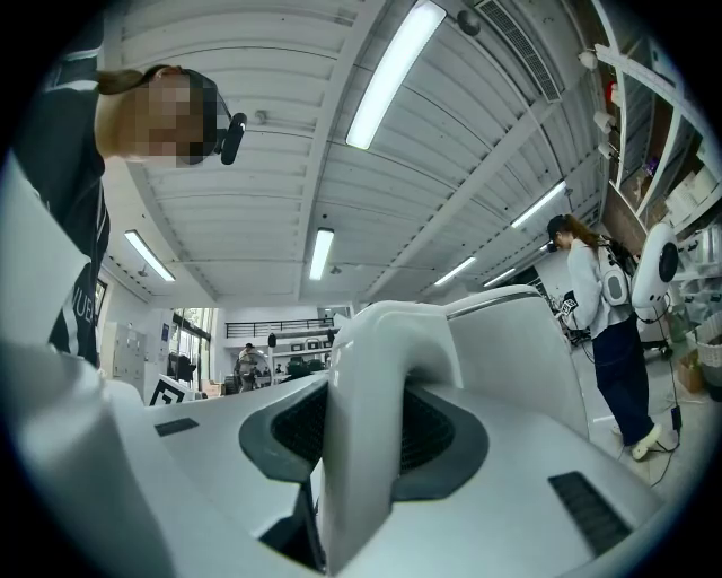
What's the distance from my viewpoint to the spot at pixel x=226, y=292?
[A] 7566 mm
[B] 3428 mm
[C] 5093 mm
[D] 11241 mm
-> B
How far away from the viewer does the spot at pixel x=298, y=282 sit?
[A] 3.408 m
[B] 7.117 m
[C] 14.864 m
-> A
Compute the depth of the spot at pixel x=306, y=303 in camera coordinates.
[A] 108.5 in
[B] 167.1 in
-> B
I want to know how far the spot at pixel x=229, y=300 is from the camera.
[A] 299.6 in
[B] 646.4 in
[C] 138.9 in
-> C
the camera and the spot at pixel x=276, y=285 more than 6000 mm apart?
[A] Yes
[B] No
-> B
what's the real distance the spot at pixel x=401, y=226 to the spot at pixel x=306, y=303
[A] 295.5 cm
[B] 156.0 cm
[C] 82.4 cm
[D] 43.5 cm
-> A
